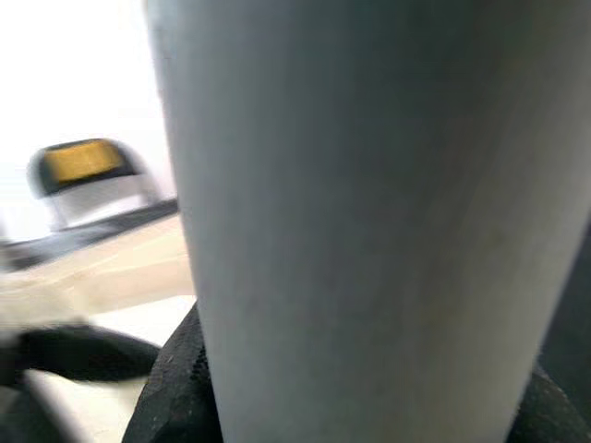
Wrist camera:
The spot at column 351, row 220 sits 0.046 m from the camera.
The blurred leg @ column 368, row 221 is at a depth of 0.046 m.
The blurred leg @ column 368, row 221 lies at a distance from the spot at column 503, row 149 of about 0.017 m.
The camera sees the spot at column 199, row 362 at a depth of 0.066 m.
In camera coordinates, the spot at column 424, row 105 has a depth of 0.041 m.
The spot at column 411, row 269 is at a depth of 0.048 m.
Looking through the camera, the spot at column 503, row 149 is about 0.043 m away.
